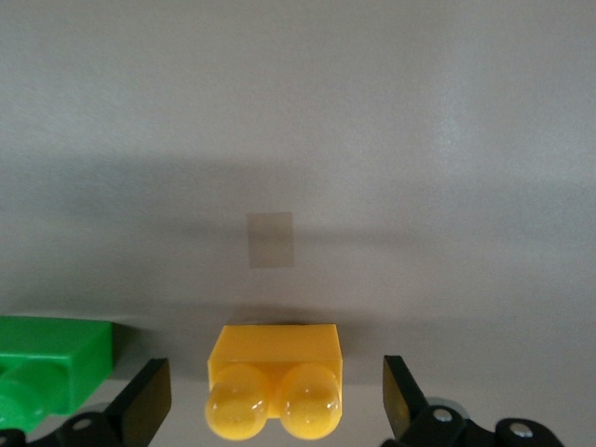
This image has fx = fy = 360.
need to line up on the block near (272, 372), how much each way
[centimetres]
left: 0.3, down: 0.6
